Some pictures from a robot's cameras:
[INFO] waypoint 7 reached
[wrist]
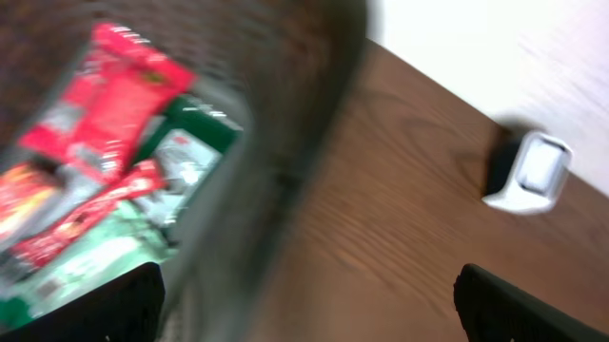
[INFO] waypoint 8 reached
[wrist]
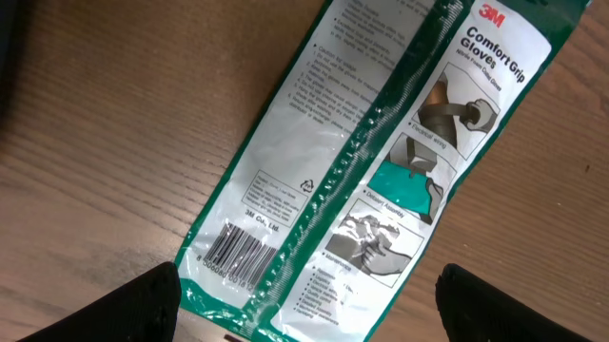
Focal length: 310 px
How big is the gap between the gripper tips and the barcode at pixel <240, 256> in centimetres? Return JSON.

{"answer_cm": 10.6}

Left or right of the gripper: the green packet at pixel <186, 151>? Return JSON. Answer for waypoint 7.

{"answer": "left"}

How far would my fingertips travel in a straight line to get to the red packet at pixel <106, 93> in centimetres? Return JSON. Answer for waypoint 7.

{"answer_cm": 34.7}

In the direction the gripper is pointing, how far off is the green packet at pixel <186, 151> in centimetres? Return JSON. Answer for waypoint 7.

{"answer_cm": 27.9}

